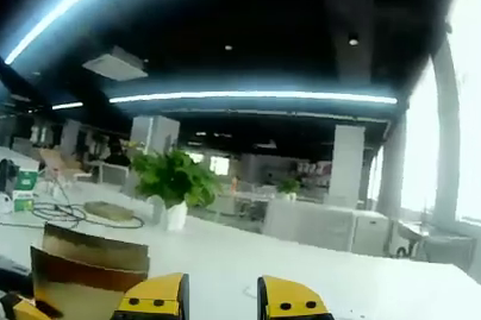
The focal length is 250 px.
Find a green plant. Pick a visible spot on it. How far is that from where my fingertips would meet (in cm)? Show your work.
Where the fingertips would meet: at (253, 259), depth ≈ 12.8 cm
Green plant: at (169, 175), depth ≈ 89.2 cm
Forward = object depth − fingertip depth = 89.2 − 12.8 = 76.4 cm
Right of the fingertips ≈ -23.8 cm
Down from the fingertips ≈ 1.5 cm
Total distance = √(forward² + right² + down²) = √(76.4² + (-23.8)² + 1.5²) = 80.0 cm
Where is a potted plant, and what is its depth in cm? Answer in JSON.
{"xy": [288, 187], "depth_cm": 384.3}
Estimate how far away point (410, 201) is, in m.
2.749
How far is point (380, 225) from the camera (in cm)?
231.9
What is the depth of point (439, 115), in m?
2.050
